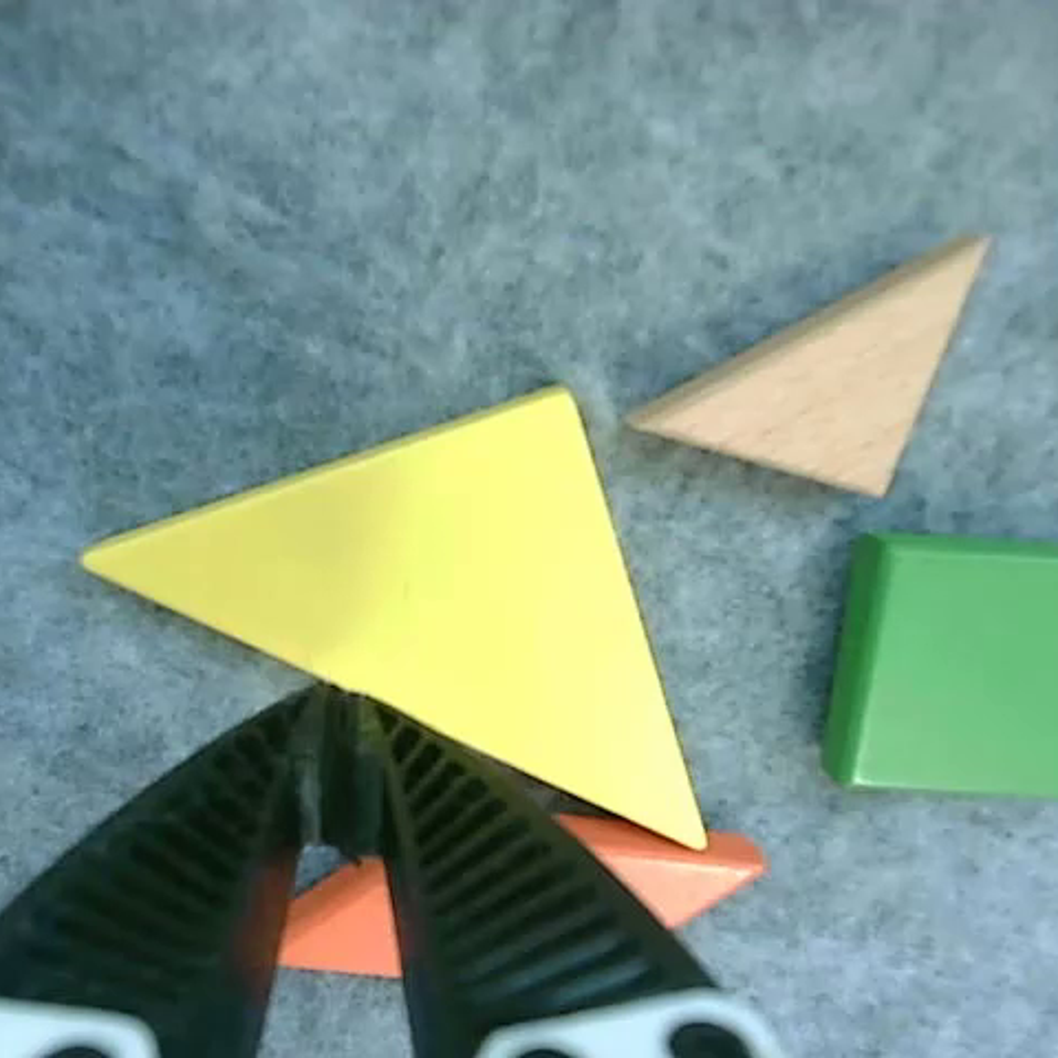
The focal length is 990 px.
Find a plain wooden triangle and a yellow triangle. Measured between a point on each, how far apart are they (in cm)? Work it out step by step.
Plain wooden triangle: pixel (827, 386), depth ≈ 12.5 cm
Yellow triangle: pixel (441, 587), depth ≈ 13.2 cm
Difference across the image ≈ 5.4 cm
Depth difference = 13.2 − 12.5 = 0.7 cm
Straight-line distance = √(difference across the image² + depth difference²) = √(5.4² + 0.7²) = 5.4 cm
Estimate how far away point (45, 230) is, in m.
0.130
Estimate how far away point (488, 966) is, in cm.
8.2
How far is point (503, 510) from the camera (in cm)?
12.9
